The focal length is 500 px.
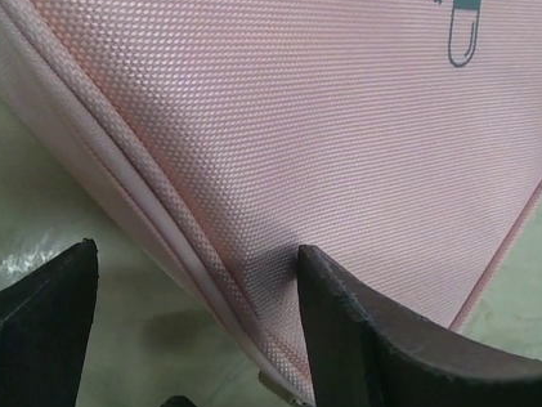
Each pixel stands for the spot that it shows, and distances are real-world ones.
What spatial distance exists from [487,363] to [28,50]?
10.0 centimetres

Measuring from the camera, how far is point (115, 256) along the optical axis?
0.209m

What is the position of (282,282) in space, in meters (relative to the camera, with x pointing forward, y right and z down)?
(0.150, 0.003, 0.023)

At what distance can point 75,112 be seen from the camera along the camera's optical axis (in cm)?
10.7

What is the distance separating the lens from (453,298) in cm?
21.2

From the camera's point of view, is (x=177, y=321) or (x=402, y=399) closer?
(x=402, y=399)

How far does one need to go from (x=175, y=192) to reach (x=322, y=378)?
5.5cm

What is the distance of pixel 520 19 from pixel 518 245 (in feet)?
0.933

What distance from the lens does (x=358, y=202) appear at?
167 millimetres

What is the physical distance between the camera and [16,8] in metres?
0.094

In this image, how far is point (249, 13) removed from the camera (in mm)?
128

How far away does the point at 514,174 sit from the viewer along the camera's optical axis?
0.230m

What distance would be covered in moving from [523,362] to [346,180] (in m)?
0.096

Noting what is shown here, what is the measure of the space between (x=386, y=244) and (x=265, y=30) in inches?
3.39

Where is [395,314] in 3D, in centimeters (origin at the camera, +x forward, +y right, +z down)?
(9.5, 2.2, 2.0)

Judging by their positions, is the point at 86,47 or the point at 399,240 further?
the point at 399,240

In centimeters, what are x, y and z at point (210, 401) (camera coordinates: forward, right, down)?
(25.7, -3.1, 9.9)

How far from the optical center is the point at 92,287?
0.138 m

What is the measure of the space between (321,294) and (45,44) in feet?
0.264

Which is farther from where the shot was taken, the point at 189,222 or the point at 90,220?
the point at 90,220

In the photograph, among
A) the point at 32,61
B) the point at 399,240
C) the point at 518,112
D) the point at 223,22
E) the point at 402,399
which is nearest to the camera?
the point at 402,399

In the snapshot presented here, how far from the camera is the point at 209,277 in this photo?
13.6cm

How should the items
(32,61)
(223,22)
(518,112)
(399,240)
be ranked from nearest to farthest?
(32,61) < (223,22) < (399,240) < (518,112)
